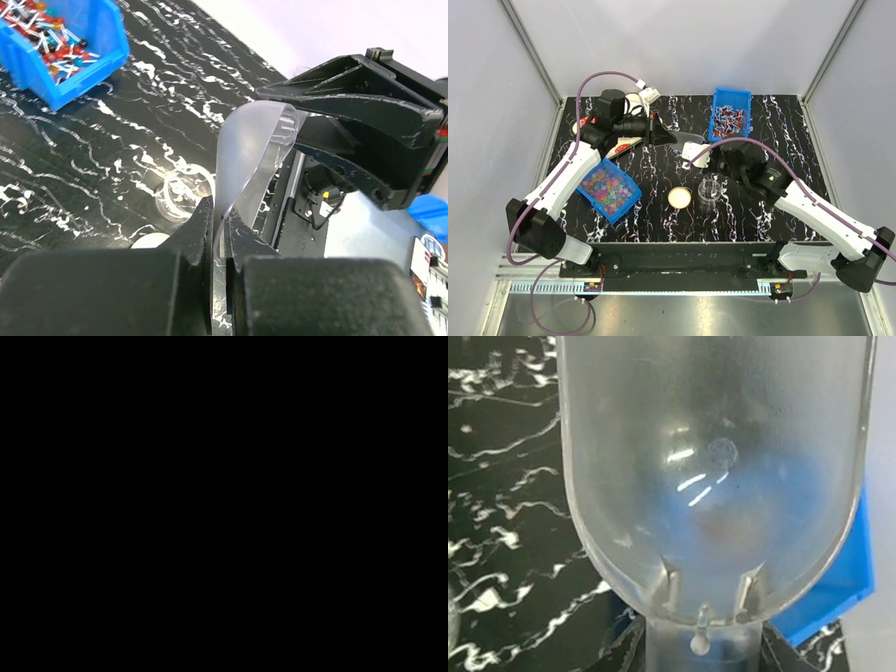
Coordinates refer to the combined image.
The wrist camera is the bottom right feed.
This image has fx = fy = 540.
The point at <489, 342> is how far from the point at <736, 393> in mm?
348
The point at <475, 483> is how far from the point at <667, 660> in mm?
311
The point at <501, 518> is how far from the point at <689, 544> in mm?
323
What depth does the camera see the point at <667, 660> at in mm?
113
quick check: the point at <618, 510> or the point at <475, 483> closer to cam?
point at <618, 510>
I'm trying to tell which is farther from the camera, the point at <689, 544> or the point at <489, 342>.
point at <489, 342>
